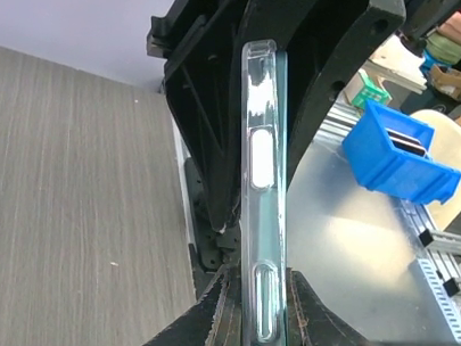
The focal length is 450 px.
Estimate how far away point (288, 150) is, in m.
0.21
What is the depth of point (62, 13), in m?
0.66
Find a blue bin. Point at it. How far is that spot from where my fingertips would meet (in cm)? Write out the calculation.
Where the fingertips would meet: pixel (260, 275), depth ≈ 14.9 cm
Blue bin: pixel (385, 167), depth ≈ 85.2 cm
Forward = object depth − fingertip depth = 85.2 − 14.9 = 70.3 cm
Right of the fingertips ≈ 22.2 cm
Down from the fingertips ≈ -11.9 cm
Distance = √(forward² + right² + down²) = √(70.3² + 22.2² + (-11.9)²) = 74.7 cm
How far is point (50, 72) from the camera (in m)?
0.65
